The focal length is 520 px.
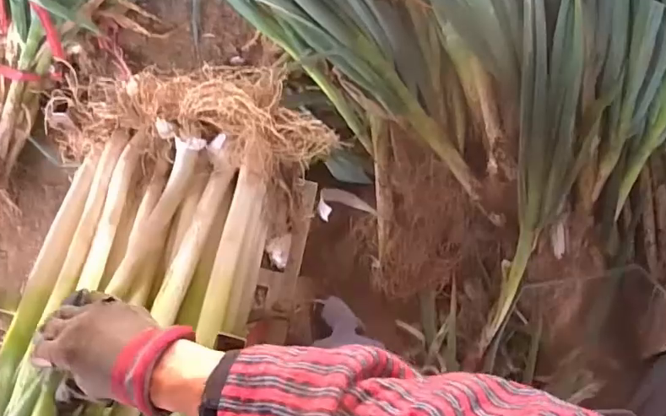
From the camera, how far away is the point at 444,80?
0.87 metres

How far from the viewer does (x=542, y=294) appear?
80.2 centimetres

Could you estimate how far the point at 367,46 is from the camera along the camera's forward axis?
0.84 meters

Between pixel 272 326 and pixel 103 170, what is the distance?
284 millimetres

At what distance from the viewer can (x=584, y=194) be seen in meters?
0.79

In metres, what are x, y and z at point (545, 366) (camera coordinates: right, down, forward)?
(0.379, 0.237, 0.817)

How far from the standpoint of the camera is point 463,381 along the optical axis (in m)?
0.29

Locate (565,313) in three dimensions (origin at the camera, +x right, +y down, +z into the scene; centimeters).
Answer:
(40.0, 14.5, 80.7)

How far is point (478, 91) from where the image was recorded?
812 millimetres

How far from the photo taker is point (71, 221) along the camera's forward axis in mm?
550

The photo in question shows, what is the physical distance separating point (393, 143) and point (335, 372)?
2.022ft

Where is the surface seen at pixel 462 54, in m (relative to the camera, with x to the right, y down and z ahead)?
(0.225, -0.263, 0.828)

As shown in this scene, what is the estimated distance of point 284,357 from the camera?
1.046ft

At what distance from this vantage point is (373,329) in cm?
84.8
